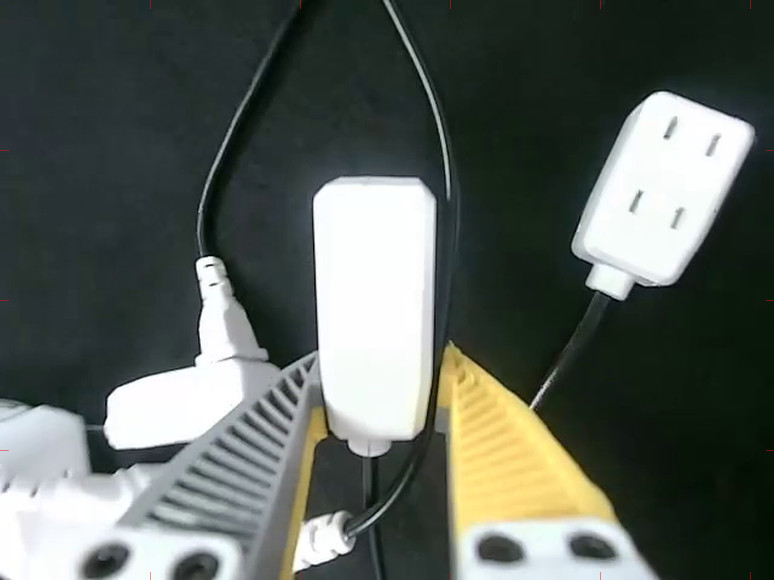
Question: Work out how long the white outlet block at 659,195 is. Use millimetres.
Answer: 58

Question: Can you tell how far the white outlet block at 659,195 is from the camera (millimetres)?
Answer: 155

